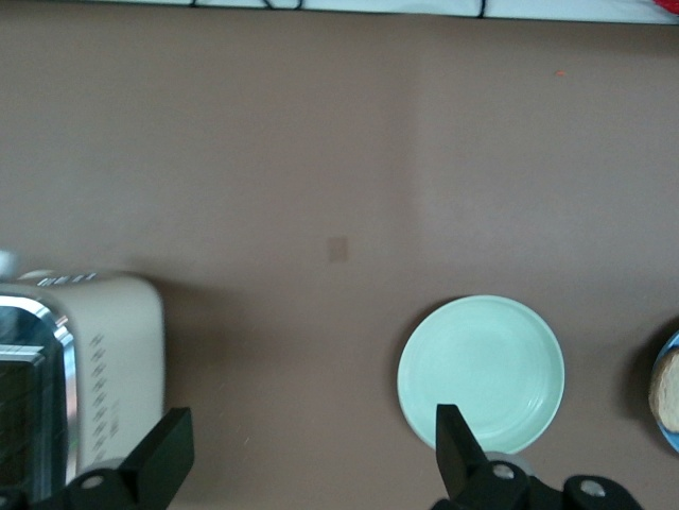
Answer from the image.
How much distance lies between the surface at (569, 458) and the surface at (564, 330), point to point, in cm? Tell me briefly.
The distance is about 16.2 centimeters.

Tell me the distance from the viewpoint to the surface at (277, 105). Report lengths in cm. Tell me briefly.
Approximately 49.4 centimeters.

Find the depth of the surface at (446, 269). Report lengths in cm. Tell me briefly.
Approximately 50.3 centimeters.

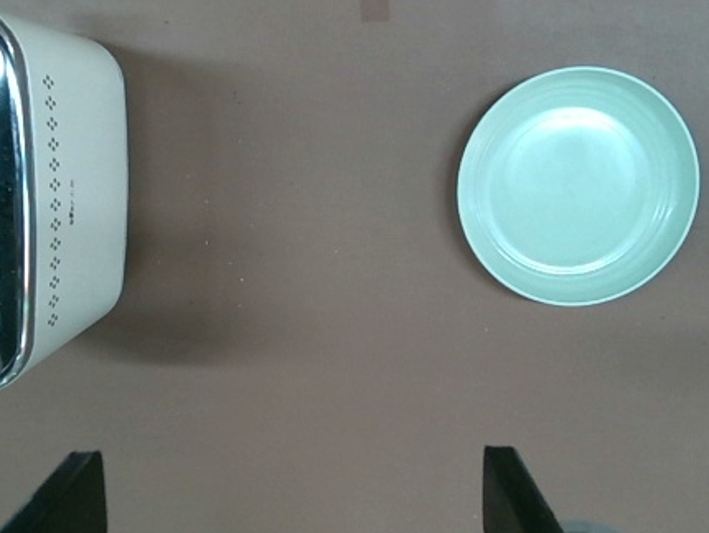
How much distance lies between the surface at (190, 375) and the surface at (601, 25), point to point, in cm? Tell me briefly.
The distance is about 47.1 centimeters.

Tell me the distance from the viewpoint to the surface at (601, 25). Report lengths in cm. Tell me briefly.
Approximately 52.3 centimeters.

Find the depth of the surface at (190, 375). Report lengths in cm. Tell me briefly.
Approximately 59.2 centimeters.

